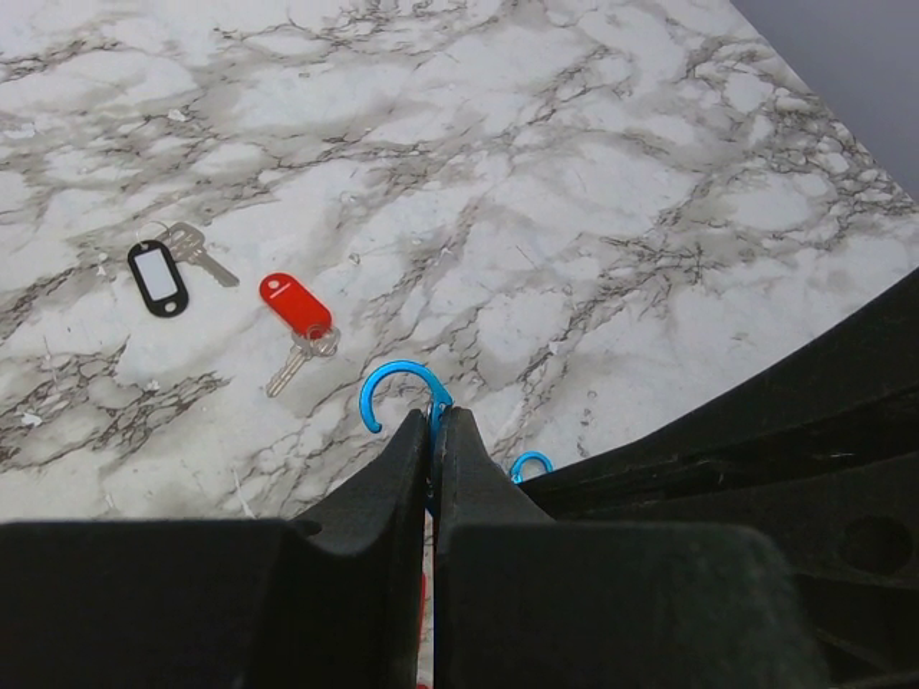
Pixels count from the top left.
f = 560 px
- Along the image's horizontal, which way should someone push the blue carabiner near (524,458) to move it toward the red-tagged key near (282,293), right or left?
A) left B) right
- A
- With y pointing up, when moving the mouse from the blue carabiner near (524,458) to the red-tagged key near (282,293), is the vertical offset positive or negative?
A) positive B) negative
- A
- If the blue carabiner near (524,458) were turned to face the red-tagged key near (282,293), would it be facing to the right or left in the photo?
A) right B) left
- B
